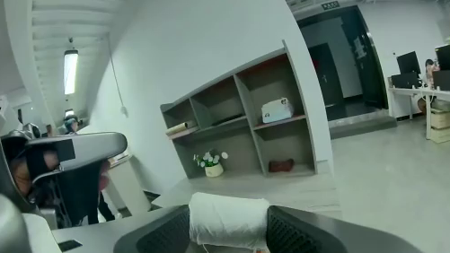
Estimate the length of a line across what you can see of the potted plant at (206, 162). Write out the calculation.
Physical size ≈ 18.5 cm
Edges: (193, 160), (221, 165)
Size in the image = sqrt((221 - 193)^2 + (165 - 160)^2) = 28 px
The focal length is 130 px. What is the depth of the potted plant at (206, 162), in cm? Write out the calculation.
Depth = focal length * physical size / size in the image = 130 * 18.5 / 28 = 85.9 cm
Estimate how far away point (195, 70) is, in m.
0.795
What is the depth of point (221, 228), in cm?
9.1
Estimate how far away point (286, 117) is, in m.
0.552
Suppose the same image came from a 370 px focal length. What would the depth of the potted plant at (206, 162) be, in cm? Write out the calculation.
Depth = focal length * physical size / size in the image = 370 * 18.5 / 28 = 244.5 cm
